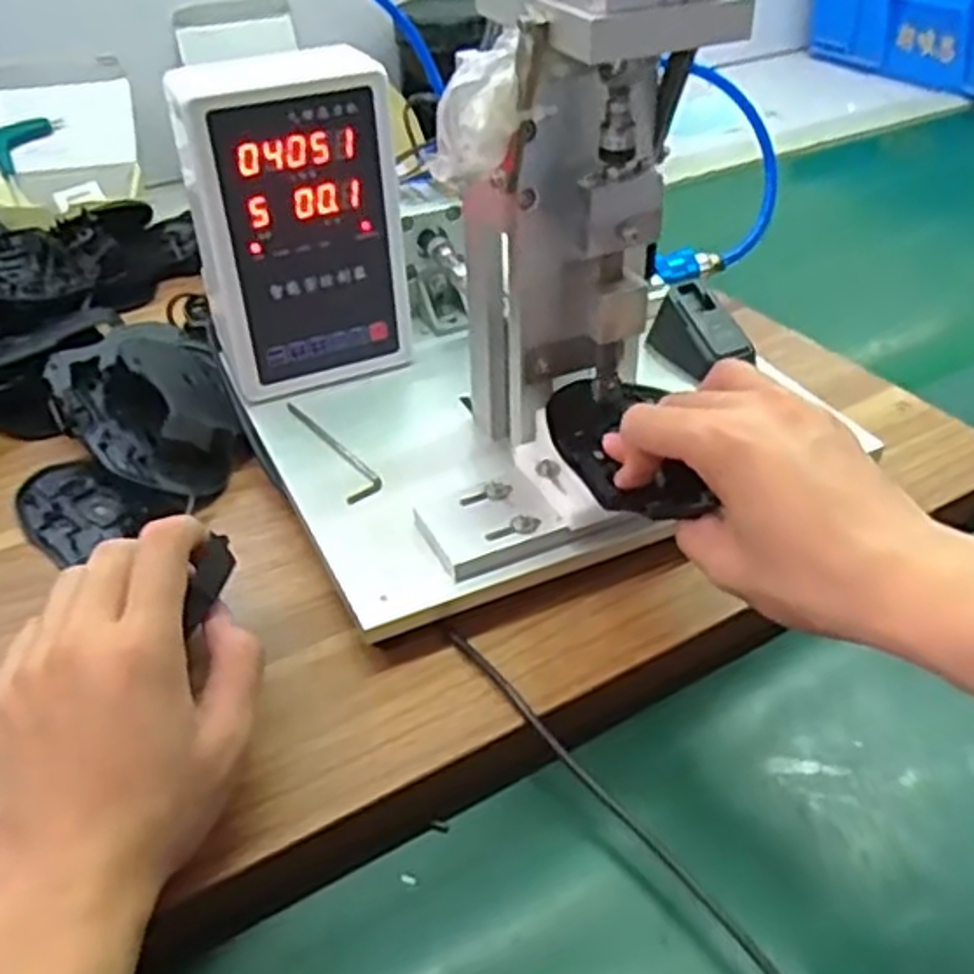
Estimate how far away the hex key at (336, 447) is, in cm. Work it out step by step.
Edges: (292, 402), (355, 504)
True size ~ 6.7 cm
Apparent size = sqrt((355 - 292)**2 + (504 - 402)**2) = 120 px
Focal length ~ 990 px
Depth = focal length * true size / apparent size = 990 * 6.7 / 120 = 55.3 cm
